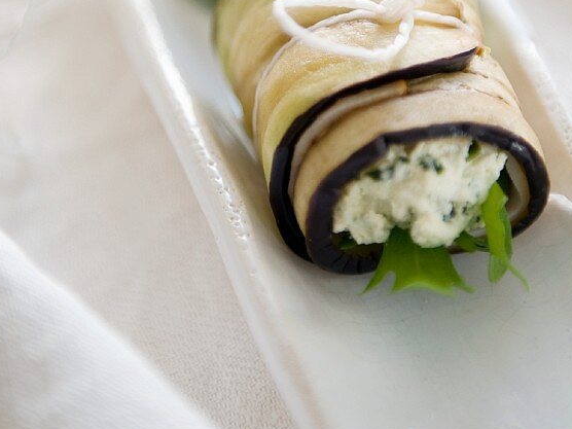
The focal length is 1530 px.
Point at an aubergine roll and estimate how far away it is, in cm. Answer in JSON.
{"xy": [378, 116], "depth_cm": 21.9}
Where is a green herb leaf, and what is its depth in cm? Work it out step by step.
Pixel: (416, 266)
Edge pixels: (381, 255), (471, 287)
Size in pixels = √((471 − 381)² + (287 − 255)²) = 96 px
Actual size ≈ 1.4 cm
Distance = focal length × actual size / size in pixels = 1530 × 1.4 / 96 = 22.3 cm
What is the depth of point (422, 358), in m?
0.224
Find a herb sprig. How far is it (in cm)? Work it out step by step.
Pixel: (441, 260)
Edge pixels: (366, 285), (509, 236)
Size in pixels = √((509 − 366)² + (285 − 236)²) = 151 px
Actual size ≈ 2.2 cm
Distance = focal length × actual size / size in pixels = 1530 × 2.2 / 151 = 22.3 cm
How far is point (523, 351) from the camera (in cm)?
22.3
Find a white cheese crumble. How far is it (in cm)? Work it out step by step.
Pixel: (420, 191)
Edge pixels: (333, 223), (503, 162)
Size in pixels = √((503 − 333)² + (223 − 162)²) = 181 px
Actual size ≈ 2.6 cm
Distance = focal length × actual size / size in pixels = 1530 × 2.6 / 181 = 22.0 cm
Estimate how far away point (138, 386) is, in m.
0.213
